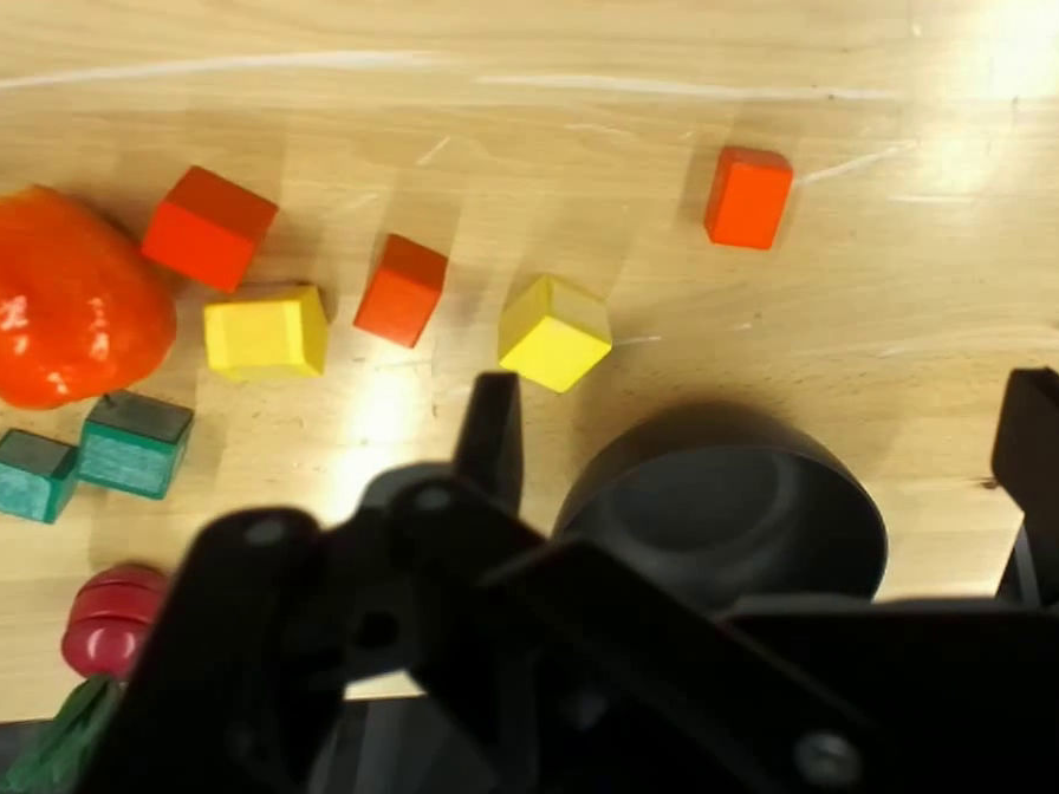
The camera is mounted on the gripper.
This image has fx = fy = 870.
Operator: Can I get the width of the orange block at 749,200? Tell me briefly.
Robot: 3.3 cm, roughly.
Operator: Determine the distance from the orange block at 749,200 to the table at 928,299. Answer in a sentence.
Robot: I'd say 11.8 cm.
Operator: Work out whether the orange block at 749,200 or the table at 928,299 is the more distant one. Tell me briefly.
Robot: Probably the table.
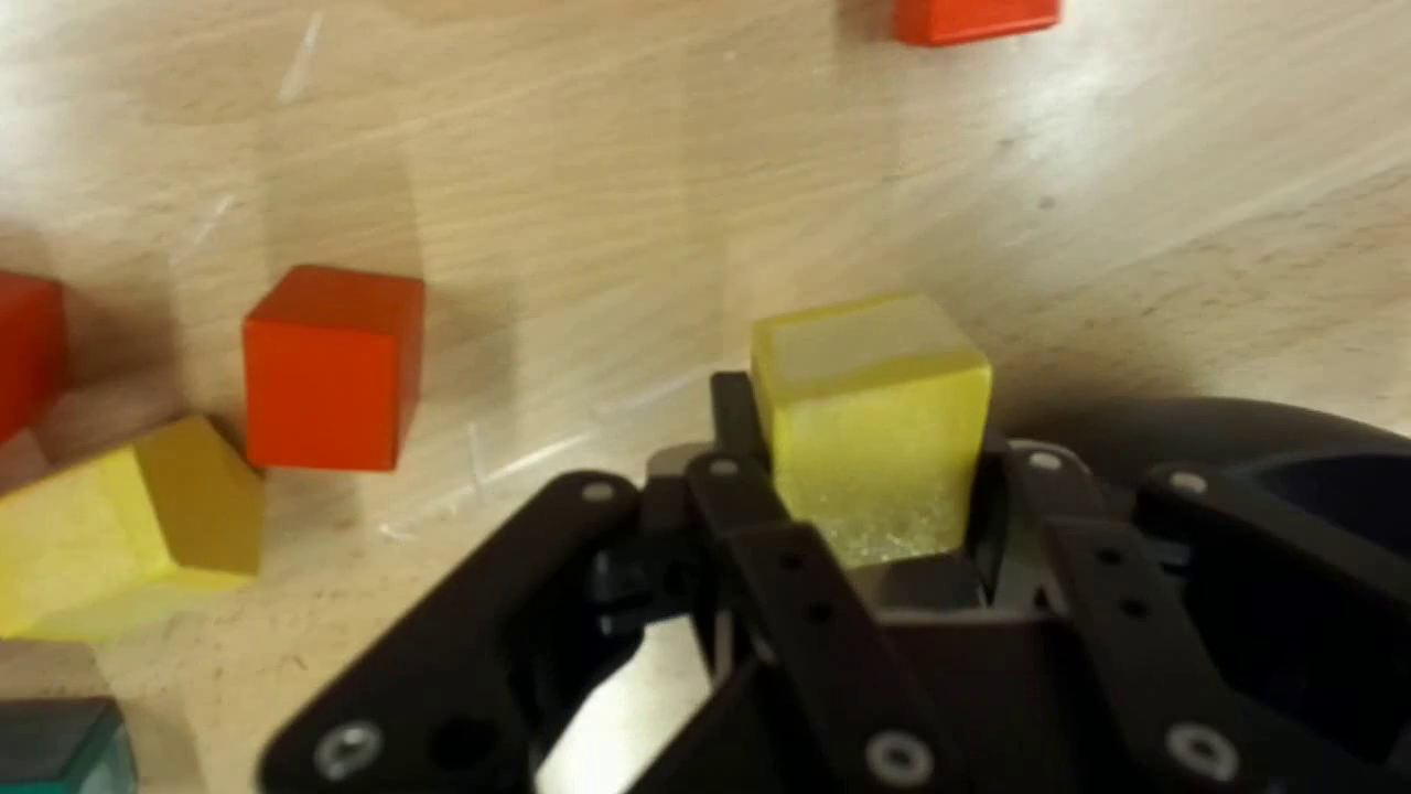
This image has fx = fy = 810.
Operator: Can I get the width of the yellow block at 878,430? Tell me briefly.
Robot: 3.6 cm, roughly.
